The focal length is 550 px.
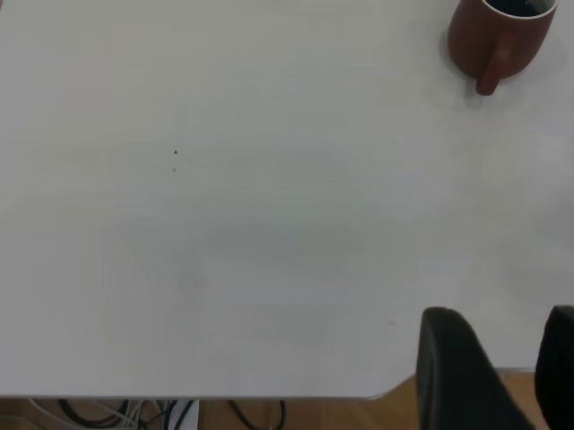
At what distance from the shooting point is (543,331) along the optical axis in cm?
46.4

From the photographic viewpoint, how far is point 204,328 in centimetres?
46.0

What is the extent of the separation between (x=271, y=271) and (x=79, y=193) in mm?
194

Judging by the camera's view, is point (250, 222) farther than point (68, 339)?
Yes

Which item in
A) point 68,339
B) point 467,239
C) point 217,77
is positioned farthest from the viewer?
point 217,77

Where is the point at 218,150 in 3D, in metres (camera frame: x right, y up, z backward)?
(-0.073, 0.069, -0.534)

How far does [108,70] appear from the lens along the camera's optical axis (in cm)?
57.3

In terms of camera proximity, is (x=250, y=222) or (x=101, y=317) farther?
(x=250, y=222)

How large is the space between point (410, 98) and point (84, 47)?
1.132 feet

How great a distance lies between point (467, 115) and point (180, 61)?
0.301 metres

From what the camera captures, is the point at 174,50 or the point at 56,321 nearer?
the point at 56,321

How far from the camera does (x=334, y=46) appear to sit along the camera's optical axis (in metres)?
0.594

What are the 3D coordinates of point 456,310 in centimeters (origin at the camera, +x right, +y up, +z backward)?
(13.9, -7.6, -47.1)

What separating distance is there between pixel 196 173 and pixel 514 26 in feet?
1.058

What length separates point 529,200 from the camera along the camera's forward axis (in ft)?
1.698

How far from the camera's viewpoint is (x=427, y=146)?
541 millimetres

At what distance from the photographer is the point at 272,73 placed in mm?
576

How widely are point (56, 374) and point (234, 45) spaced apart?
0.368 metres

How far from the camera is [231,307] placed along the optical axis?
1.535 ft

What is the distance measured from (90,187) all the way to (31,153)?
70 millimetres

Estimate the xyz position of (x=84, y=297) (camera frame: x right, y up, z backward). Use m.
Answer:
(-0.176, -0.065, -0.469)

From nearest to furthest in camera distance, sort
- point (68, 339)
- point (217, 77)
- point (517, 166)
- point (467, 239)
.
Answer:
point (68, 339) → point (467, 239) → point (517, 166) → point (217, 77)

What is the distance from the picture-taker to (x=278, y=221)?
50.3cm
